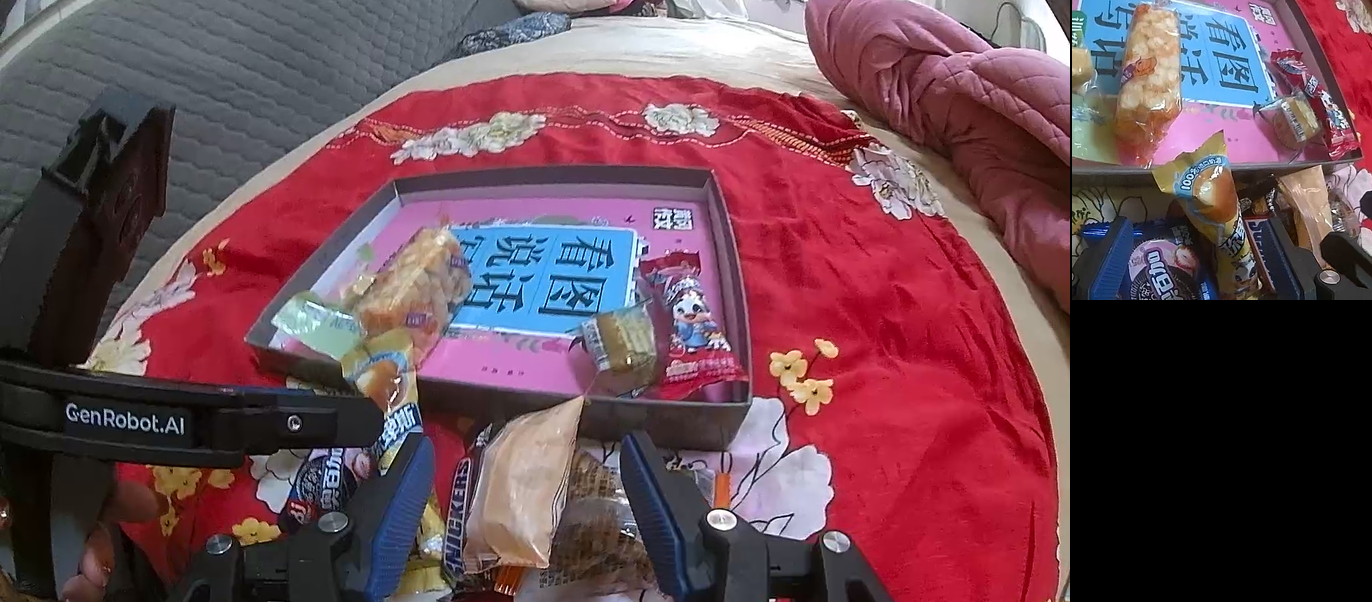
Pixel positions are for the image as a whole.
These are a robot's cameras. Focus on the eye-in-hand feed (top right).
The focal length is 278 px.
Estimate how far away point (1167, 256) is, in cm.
13.6
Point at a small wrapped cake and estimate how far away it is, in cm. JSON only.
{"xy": [1291, 117], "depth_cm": 19.9}
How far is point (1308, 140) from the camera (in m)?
0.20
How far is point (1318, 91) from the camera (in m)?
0.22
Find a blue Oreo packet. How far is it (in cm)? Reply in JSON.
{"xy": [1160, 288], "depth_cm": 12.9}
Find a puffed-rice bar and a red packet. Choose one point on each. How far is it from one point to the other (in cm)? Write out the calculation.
Puffed-rice bar: at (1149, 77), depth: about 13.4 cm
Red packet: at (1318, 100), depth: about 21.7 cm
Difference across the image: about 12.6 cm
Depth difference = 21.7 - 13.4 = 8.3 cm
Total distance = sqrt(difference across the image^2 + depth difference^2) = sqrt(12.6^2 + 8.3^2) = 15.1 cm
